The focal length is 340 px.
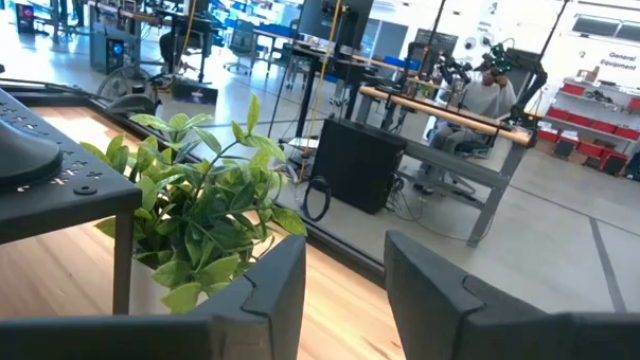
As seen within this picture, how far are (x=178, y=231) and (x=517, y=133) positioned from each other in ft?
8.37

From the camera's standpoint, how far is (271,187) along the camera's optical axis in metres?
0.25

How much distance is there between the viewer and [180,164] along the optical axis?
0.23m

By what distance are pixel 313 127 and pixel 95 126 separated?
10.437 feet

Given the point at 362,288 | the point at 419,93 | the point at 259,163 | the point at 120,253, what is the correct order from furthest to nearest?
1. the point at 419,93
2. the point at 362,288
3. the point at 259,163
4. the point at 120,253

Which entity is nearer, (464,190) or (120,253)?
(120,253)

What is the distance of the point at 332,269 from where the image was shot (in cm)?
38.1

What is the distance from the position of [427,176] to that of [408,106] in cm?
64.7

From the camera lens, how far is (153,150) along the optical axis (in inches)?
9.51

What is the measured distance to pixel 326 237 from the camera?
415 millimetres

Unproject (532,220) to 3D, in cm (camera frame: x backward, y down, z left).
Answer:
(-321.2, 38.3, -199.1)

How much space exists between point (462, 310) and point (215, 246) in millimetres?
176

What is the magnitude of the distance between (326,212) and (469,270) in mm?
989

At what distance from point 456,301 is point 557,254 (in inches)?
127.45

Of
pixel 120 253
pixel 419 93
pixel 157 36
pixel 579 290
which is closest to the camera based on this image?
pixel 120 253

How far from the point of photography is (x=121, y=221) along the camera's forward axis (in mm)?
186

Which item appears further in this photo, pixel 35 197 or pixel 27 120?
pixel 27 120

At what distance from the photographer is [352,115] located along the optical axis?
124.69 inches

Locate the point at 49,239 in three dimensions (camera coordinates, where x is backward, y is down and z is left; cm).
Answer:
(-32.1, 5.7, 26.0)

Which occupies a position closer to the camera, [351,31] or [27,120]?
[27,120]

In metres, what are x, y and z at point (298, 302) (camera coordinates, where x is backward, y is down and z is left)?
(-0.081, 0.029, 0.005)

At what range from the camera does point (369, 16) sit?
256.4cm

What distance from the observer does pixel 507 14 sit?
14.569 ft
